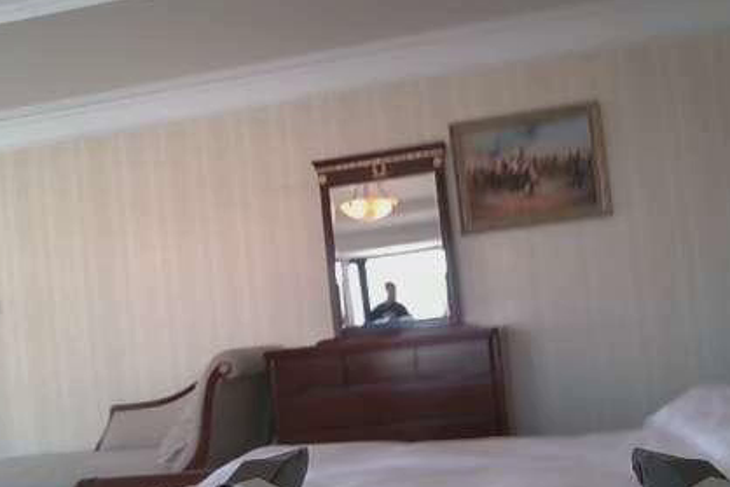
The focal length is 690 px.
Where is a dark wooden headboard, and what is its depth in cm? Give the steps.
Pixel: (399, 383)
Opposite edges: (272, 393), (502, 379)
Size in pixels = √((502 - 272)² + (393 - 379)²) = 230 px
True size ≈ 112.0 cm
Depth = focal length · true size / size in pixels = 690 · 112.0 / 230 = 336.0 cm
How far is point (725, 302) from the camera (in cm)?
342.9
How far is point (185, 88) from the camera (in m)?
3.916
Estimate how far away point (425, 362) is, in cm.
321.0
